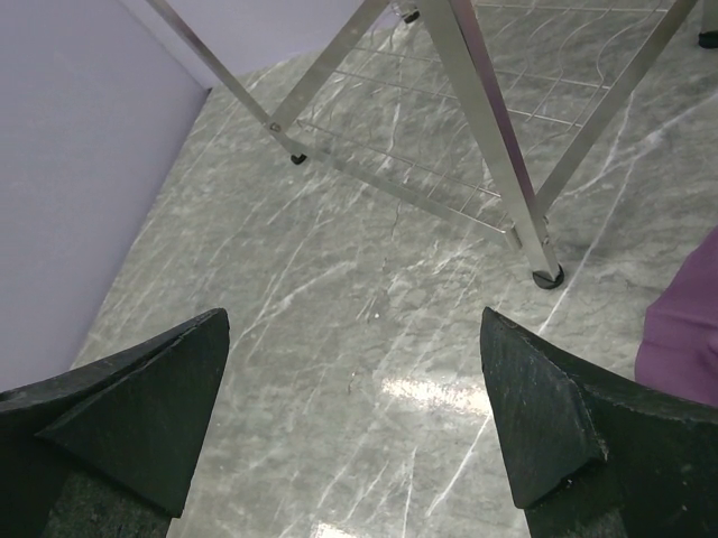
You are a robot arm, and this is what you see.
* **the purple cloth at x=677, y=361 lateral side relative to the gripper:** right
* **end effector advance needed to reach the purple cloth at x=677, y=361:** 2.1in
